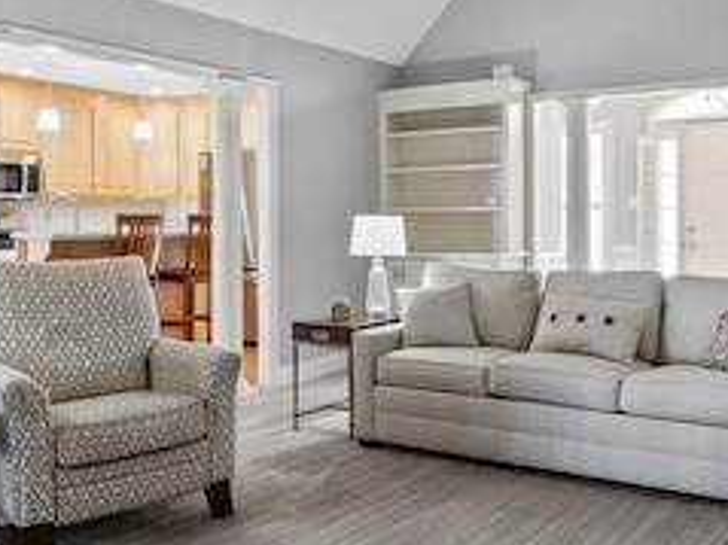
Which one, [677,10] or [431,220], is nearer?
[677,10]

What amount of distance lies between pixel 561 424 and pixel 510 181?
2.65 meters

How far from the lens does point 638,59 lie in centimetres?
574

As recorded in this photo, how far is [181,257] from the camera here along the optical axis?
291 inches

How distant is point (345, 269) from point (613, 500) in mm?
3319

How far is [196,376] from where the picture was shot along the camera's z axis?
11.9 feet

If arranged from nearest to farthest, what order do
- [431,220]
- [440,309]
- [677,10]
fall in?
[440,309] < [677,10] < [431,220]

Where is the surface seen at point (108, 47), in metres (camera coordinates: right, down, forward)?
(-1.37, -1.23, 4.91)

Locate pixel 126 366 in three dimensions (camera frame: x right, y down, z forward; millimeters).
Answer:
(-962, 381, 3794)

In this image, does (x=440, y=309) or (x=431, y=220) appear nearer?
(x=440, y=309)

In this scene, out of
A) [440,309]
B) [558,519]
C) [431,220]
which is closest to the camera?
[558,519]

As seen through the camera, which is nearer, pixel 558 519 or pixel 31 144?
pixel 558 519

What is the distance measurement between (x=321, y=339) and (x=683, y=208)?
3021mm

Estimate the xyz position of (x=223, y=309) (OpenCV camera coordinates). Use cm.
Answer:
(-89, 23, 592)

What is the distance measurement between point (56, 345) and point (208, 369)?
61 centimetres

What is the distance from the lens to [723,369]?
3.78 meters

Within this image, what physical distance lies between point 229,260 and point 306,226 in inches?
23.8

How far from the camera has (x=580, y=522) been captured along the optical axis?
340cm

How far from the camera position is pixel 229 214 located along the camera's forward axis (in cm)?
598

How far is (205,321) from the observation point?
741 centimetres

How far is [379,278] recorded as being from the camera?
5302 mm

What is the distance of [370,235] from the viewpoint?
5435 millimetres

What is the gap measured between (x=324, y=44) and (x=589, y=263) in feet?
8.08
